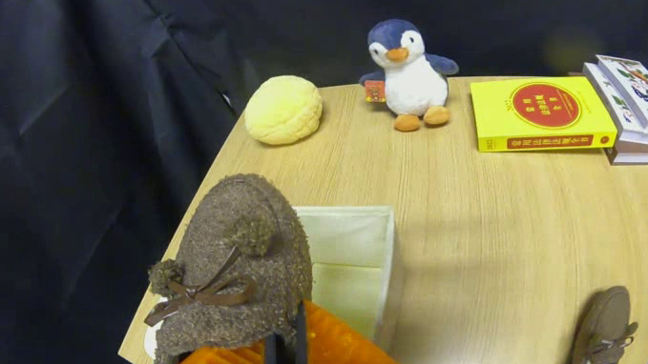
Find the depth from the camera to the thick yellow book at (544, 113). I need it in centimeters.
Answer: 38.1 cm
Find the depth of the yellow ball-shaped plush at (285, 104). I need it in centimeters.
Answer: 57.9 cm
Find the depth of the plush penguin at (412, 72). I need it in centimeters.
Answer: 49.0 cm
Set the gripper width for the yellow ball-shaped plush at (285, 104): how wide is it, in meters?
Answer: 0.149 m
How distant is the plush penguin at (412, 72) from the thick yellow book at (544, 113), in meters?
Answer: 0.252 m
